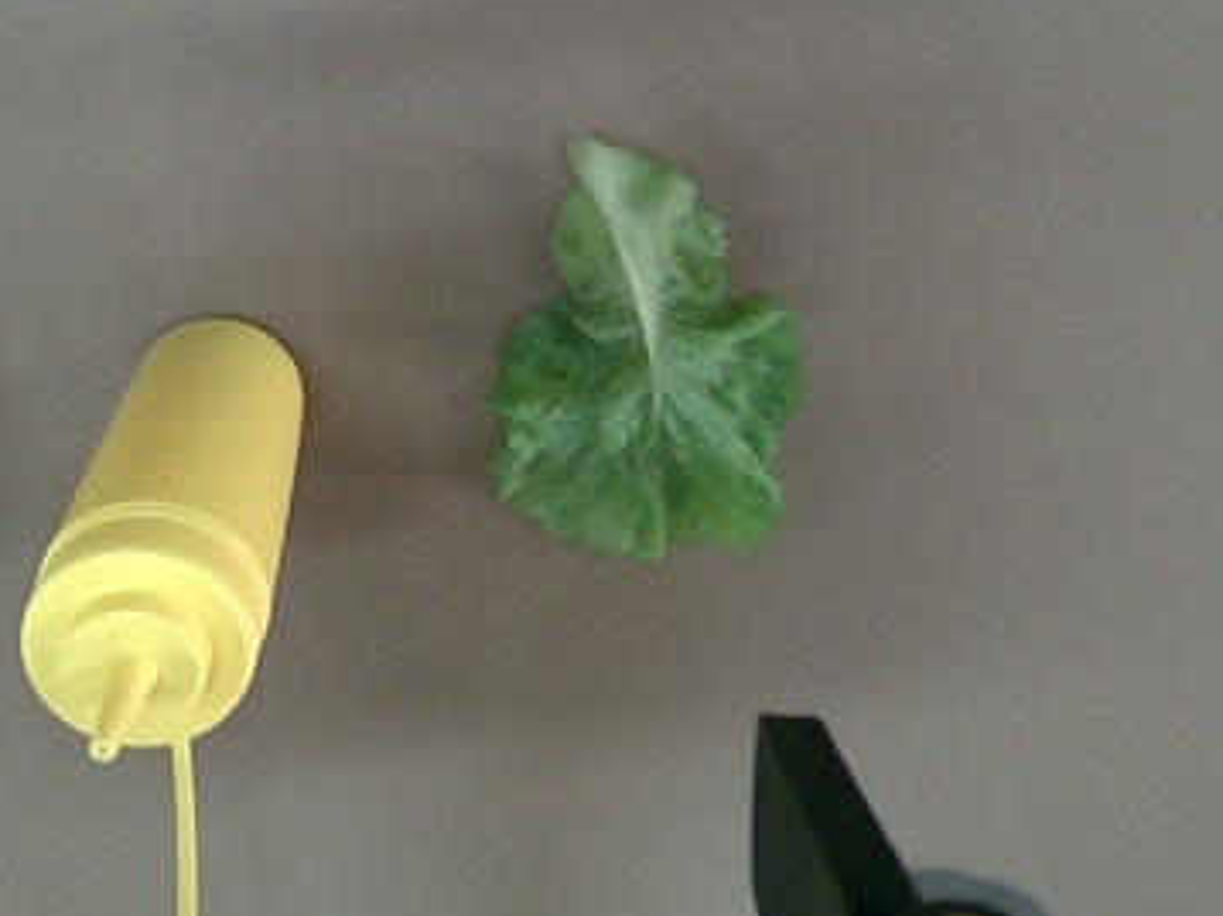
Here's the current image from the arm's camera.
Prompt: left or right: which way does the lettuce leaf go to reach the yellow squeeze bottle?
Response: left

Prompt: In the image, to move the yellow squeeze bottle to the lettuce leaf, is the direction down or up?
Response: up

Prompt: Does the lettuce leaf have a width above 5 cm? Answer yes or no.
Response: yes

